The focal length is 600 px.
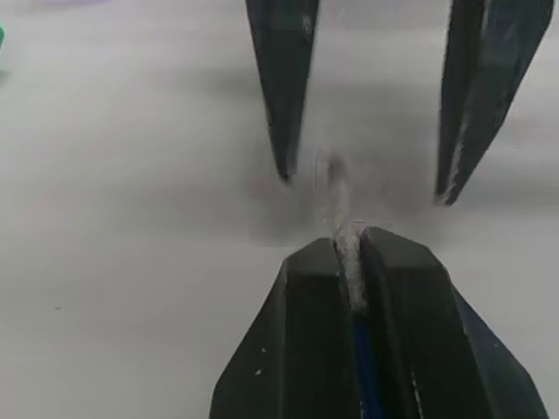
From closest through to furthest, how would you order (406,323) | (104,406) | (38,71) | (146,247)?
(406,323)
(104,406)
(146,247)
(38,71)

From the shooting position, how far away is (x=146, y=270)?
12.3cm

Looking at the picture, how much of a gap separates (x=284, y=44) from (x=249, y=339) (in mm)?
63

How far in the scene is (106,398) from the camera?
0.333 ft

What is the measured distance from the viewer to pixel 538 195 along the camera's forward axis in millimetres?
144

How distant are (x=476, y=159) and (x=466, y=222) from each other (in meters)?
0.03

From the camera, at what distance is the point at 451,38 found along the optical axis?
0.13 metres

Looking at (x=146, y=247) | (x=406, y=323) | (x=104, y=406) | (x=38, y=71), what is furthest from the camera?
(x=38, y=71)

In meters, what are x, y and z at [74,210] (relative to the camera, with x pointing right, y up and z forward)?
(-0.048, 0.000, 0.139)

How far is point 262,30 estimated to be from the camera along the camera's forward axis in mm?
115

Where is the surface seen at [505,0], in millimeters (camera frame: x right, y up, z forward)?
(42, 39, 108)

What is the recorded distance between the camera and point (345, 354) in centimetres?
6.8

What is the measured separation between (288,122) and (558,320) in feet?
0.22

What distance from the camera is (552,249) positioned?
0.425ft

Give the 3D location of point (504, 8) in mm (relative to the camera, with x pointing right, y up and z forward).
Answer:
(42, 38, 108)

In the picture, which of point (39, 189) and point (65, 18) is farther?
point (65, 18)

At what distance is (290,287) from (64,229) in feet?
0.24

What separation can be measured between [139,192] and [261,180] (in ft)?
0.10

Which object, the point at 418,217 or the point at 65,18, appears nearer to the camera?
the point at 418,217

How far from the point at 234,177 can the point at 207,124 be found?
0.087 feet

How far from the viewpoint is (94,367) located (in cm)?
10.6

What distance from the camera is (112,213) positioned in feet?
0.45

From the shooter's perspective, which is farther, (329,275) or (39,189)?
(39,189)
